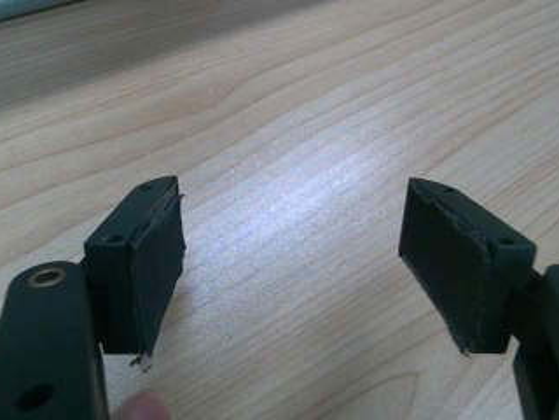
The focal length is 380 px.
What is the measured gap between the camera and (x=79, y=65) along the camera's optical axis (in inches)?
5.88

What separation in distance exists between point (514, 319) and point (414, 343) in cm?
5.8

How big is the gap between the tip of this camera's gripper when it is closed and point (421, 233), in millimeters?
37

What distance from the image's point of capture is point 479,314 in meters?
0.08

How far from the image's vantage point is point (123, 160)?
13.5cm

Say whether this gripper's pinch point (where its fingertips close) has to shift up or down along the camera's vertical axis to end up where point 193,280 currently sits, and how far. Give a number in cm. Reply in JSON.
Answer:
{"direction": "down", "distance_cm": 2.7}

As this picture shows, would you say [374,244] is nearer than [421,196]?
No

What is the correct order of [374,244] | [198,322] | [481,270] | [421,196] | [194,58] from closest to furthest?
[481,270] < [421,196] < [198,322] < [374,244] < [194,58]

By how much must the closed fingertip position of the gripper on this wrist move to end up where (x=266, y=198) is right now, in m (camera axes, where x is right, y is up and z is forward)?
(-0.007, 0.000, 0.032)

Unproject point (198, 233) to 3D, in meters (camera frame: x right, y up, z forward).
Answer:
(-0.028, -0.008, 0.129)

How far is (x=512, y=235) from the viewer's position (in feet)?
0.25

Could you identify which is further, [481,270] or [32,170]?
[32,170]

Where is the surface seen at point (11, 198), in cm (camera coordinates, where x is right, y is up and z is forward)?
(-8.9, 0.4, 12.2)

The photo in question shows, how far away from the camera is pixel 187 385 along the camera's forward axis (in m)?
0.11

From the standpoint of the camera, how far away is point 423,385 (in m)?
0.12

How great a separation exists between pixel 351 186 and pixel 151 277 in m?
0.09

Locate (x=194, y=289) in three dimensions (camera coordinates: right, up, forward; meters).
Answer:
(-0.027, -0.026, 0.121)

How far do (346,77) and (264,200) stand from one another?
0.08 m

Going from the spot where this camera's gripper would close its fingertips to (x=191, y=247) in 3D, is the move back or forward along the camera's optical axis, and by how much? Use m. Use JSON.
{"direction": "forward", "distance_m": 0.019}

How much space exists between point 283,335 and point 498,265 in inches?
2.72

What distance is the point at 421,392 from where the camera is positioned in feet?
0.40

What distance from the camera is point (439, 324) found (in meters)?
0.13

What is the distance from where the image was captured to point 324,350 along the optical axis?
0.395 feet

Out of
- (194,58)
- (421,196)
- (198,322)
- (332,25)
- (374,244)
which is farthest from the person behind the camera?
(332,25)

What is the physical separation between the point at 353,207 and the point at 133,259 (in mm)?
94

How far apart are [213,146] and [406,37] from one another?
0.12 m
